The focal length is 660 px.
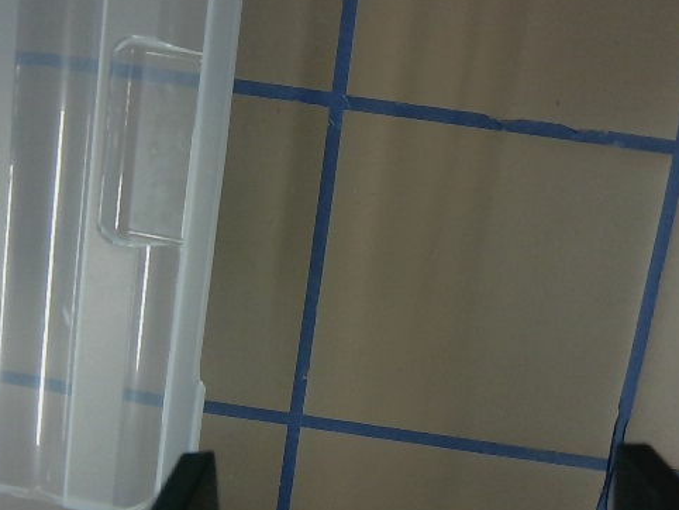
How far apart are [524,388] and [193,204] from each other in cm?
31.3

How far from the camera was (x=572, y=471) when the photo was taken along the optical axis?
49.3cm

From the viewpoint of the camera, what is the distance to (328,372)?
0.492 meters

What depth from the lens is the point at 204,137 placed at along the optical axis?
262 millimetres

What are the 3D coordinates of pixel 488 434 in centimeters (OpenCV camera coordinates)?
(11.1, 13.4, 49.2)

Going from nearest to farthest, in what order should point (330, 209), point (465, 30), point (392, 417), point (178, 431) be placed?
point (178, 431) → point (465, 30) → point (330, 209) → point (392, 417)

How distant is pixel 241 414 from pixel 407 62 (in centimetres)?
28.7

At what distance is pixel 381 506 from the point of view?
51.2cm

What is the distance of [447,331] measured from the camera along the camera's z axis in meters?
0.477

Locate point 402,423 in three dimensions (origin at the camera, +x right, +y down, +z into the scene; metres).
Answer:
(0.047, 0.126, 0.495)

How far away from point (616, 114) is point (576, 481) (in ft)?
0.892

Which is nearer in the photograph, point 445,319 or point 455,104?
point 455,104

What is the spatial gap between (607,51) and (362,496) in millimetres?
369

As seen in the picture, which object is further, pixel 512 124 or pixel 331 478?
pixel 331 478

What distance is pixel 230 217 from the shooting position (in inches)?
18.61

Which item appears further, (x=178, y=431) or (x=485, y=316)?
(x=485, y=316)

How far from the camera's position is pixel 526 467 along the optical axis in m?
0.495

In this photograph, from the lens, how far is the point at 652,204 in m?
0.445

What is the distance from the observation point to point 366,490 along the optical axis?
0.510m

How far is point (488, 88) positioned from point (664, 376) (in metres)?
0.245

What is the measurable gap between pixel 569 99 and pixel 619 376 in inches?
8.02

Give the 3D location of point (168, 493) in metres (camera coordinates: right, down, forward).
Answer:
(-0.033, 0.046, 0.129)

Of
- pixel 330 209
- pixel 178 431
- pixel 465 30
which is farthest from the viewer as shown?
pixel 330 209
